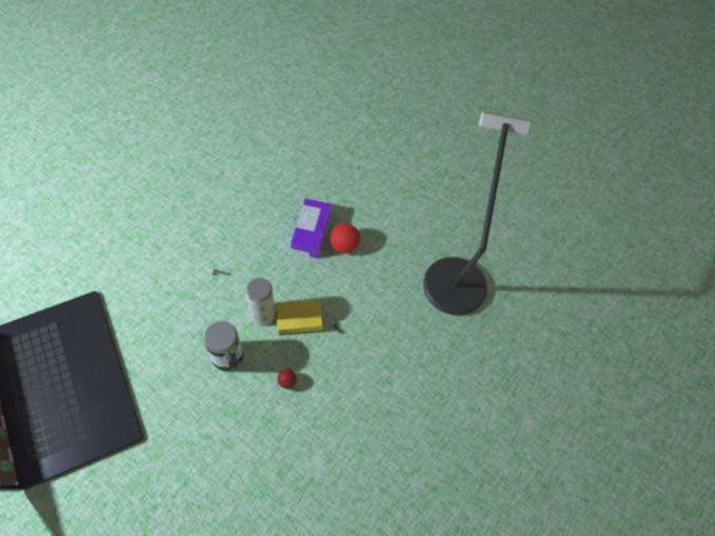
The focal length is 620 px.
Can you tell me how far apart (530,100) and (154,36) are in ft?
3.34

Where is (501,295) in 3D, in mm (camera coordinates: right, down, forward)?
(316, 60, 1385)

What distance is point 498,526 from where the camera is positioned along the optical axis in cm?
116.7

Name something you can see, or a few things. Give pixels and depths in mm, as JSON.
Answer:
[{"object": "ball", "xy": [286, 379], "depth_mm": 1225}, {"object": "can", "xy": [261, 301], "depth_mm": 1198}, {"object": "laptop", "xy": [13, 396], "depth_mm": 1197}, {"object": "box", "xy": [311, 228], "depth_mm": 1378}]

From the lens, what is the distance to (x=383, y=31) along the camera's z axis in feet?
5.68

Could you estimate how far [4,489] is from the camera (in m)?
1.08

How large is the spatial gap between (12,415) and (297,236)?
67.0 cm

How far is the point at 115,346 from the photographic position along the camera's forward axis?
1265 millimetres

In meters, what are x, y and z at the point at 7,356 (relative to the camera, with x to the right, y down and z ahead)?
(-0.708, 0.180, 1.232)

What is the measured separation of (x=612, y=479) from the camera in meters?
1.22

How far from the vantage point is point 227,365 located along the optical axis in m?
1.23

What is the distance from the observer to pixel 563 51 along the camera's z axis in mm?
1738

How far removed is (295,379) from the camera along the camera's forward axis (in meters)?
1.24

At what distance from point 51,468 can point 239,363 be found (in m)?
0.40
